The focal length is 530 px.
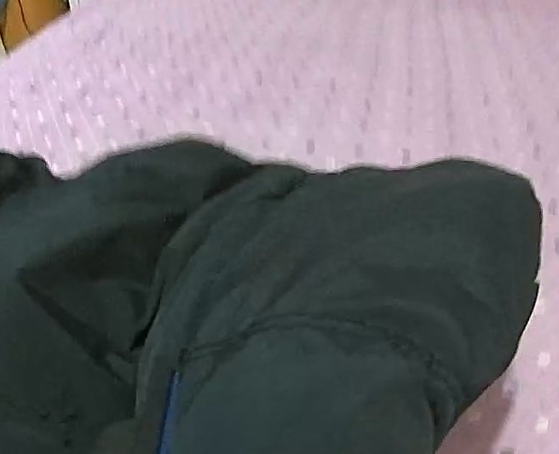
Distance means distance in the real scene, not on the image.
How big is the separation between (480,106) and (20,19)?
5.645ft

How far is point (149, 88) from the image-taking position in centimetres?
62.1

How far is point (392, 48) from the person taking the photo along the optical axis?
0.689m

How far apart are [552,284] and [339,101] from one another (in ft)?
1.018

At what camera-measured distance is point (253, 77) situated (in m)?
0.627

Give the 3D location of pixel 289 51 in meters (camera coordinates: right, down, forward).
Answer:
(0.017, -0.237, 0.690)

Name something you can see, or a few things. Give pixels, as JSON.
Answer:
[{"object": "jacket", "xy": [302, 332]}, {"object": "blue zipper strip", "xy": [163, 451]}]

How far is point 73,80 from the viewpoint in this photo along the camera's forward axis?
26.17 inches

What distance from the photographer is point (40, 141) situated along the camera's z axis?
1.748 ft

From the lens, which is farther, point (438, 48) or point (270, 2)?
point (270, 2)

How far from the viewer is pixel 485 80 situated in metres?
0.609

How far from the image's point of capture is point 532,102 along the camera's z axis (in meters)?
0.562

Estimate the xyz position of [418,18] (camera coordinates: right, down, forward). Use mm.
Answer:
(236, -343, 806)

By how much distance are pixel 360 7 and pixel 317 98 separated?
390 millimetres

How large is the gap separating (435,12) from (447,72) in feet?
0.939

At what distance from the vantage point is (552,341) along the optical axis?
0.303 meters
